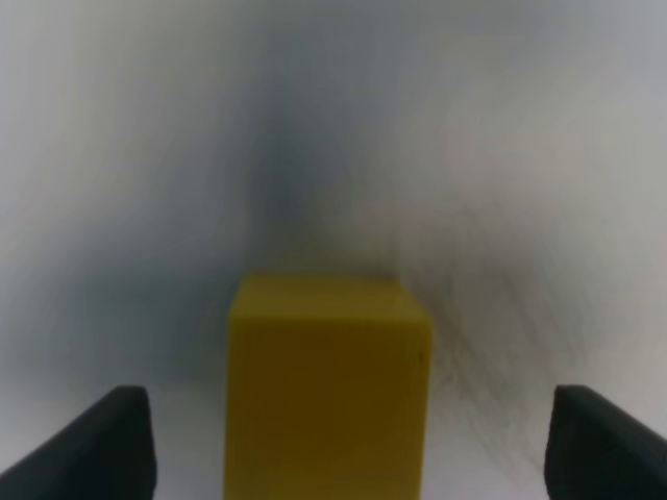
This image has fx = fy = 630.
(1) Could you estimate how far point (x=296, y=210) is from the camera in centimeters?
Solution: 14.3
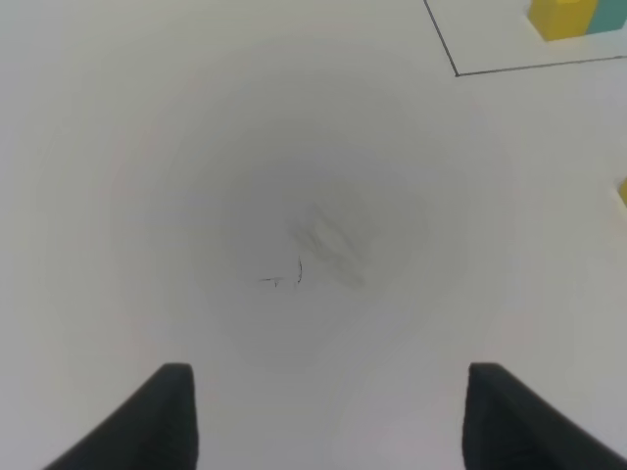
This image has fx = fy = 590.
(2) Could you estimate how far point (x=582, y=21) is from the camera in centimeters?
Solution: 47.0
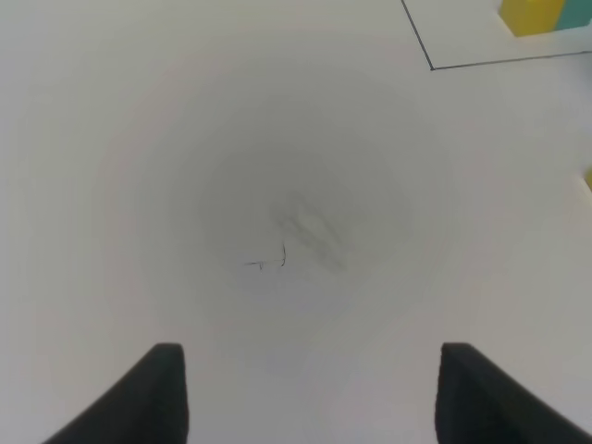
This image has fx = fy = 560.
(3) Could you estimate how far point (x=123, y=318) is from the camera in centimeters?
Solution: 34.1
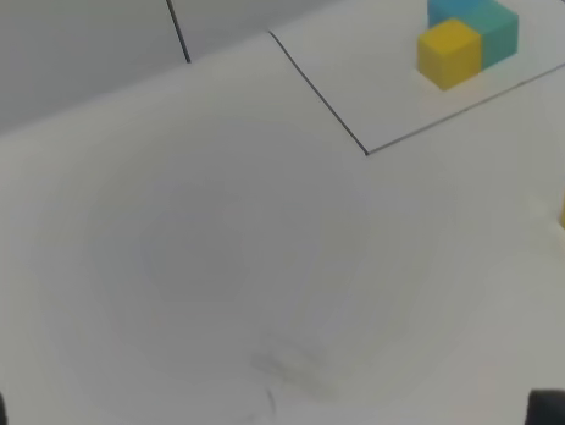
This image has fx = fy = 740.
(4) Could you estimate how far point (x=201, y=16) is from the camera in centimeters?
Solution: 68.6
